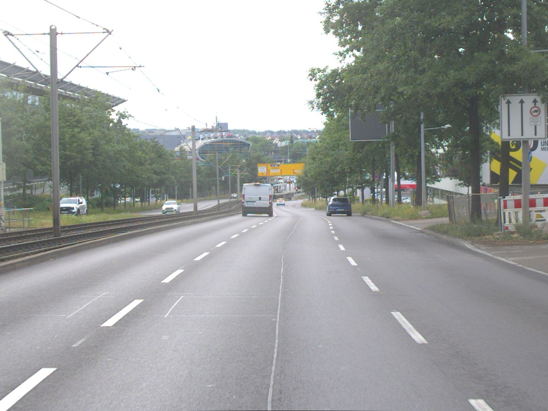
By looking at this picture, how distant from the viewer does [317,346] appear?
440 inches

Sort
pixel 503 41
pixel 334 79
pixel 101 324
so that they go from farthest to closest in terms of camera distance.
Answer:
pixel 334 79 > pixel 503 41 > pixel 101 324

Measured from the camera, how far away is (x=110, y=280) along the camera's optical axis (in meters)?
18.7

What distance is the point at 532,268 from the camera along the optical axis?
2252 cm

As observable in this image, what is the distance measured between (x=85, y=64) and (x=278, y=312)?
28.9 m

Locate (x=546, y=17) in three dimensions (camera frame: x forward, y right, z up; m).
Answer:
(32.63, 7.59, 5.19)

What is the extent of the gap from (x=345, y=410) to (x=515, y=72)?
24.9m

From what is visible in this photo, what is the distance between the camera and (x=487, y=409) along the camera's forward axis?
8.11m

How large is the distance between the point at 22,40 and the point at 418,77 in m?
15.6

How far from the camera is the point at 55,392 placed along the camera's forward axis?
864cm

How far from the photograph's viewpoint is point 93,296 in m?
16.1

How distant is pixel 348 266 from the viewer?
2274 cm

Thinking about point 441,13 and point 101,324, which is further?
point 441,13

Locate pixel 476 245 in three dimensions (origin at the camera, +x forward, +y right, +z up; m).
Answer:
(30.93, 5.35, -1.05)

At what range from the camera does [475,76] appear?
32.1m

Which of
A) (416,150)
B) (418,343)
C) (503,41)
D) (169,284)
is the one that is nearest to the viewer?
(418,343)

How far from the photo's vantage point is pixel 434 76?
108 feet

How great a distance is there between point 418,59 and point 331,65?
2818 cm

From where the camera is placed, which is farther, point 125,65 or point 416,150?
point 416,150

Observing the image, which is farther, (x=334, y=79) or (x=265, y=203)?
(x=265, y=203)

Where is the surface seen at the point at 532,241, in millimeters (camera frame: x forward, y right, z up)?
(29862, 6574, -926)

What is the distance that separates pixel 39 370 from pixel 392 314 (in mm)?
5667

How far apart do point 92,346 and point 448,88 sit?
22.7 m
